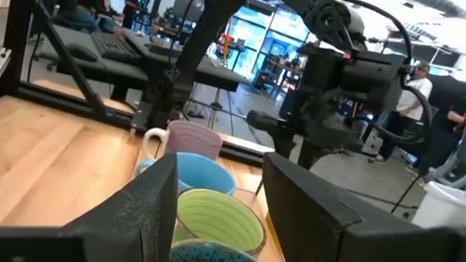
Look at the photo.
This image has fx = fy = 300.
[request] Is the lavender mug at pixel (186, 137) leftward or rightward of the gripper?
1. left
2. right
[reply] 1. left
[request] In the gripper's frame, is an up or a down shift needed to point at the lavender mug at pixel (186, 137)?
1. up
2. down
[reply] 2. down
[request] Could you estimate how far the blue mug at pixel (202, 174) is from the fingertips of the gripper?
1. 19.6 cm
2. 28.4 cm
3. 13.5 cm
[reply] 2. 28.4 cm
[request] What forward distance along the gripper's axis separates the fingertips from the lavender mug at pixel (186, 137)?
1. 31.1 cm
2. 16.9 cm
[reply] 1. 31.1 cm
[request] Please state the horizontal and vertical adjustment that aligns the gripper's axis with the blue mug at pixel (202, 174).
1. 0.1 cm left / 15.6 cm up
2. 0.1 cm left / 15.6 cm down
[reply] 2. 0.1 cm left / 15.6 cm down
